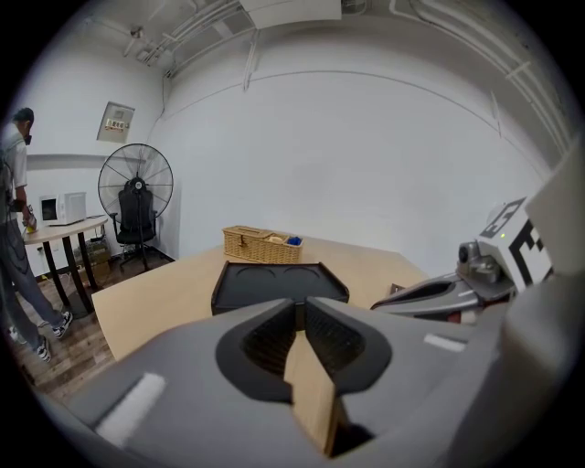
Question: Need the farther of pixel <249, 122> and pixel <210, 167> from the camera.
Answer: pixel <210, 167>

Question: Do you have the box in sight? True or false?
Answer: true

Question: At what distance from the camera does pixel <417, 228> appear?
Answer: 76.8 centimetres

